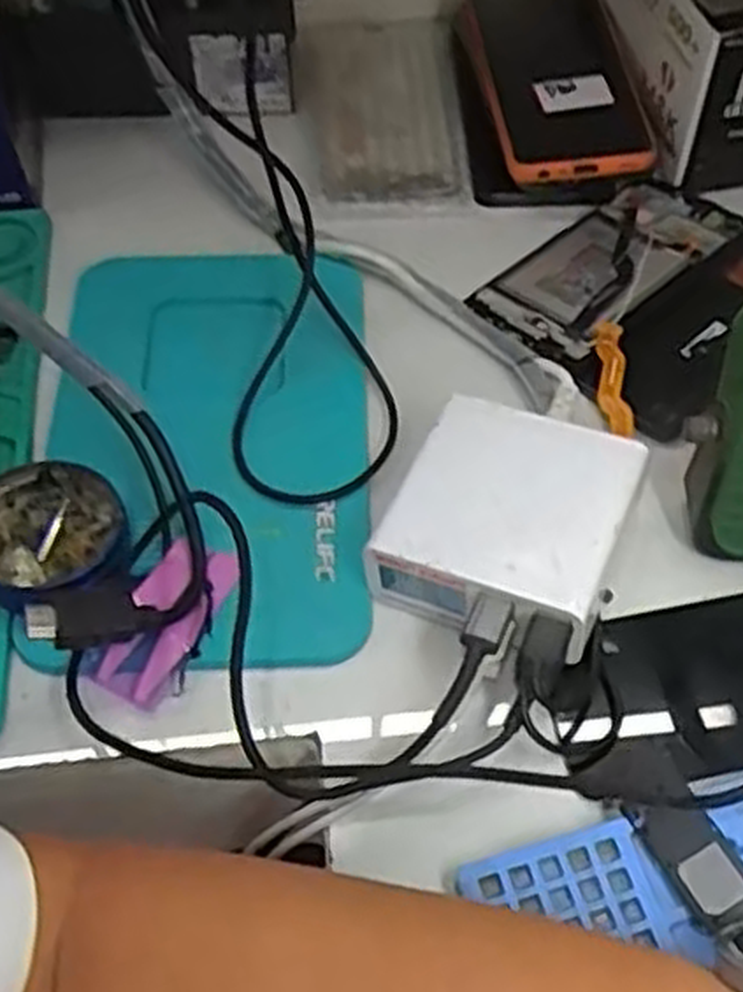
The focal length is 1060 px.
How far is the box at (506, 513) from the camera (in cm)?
41.8
